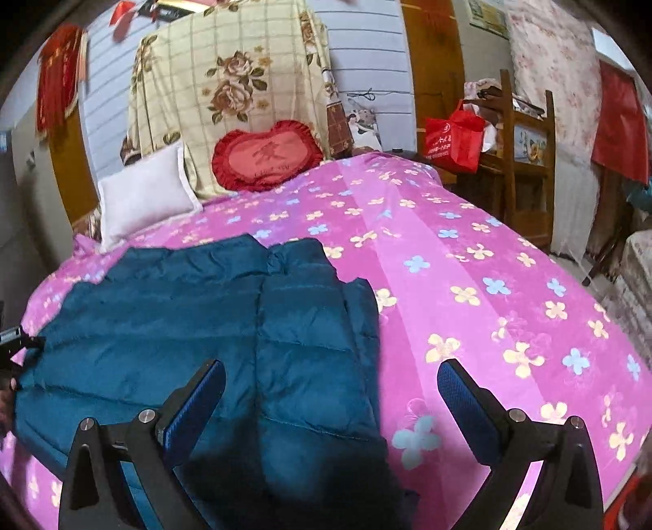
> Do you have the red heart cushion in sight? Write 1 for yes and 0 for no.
1
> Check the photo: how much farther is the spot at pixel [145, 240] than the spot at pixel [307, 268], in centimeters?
36.7 centimeters
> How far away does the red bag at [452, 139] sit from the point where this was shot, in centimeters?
83.5 centimeters
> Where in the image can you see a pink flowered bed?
[469, 253]
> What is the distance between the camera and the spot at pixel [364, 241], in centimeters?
39.7 centimeters
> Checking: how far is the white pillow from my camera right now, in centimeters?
67.5 centimeters
